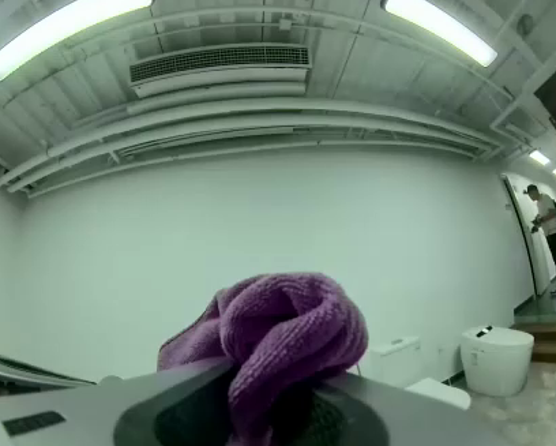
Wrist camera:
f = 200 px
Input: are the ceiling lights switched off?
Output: no, they're on
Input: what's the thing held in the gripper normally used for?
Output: wiping and drying surfaces
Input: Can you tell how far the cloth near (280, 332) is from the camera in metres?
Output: 0.08
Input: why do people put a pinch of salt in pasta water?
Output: It seasons the pasta as it cooks.
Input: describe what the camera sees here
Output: A gripper holds a bunched-up purple cloth in a room with a plain pale wall, exposed ceiling pipes, bright strip lights, white toilet fixtures and a person standing at the far right.
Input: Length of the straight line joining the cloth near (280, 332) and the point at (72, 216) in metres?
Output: 2.54
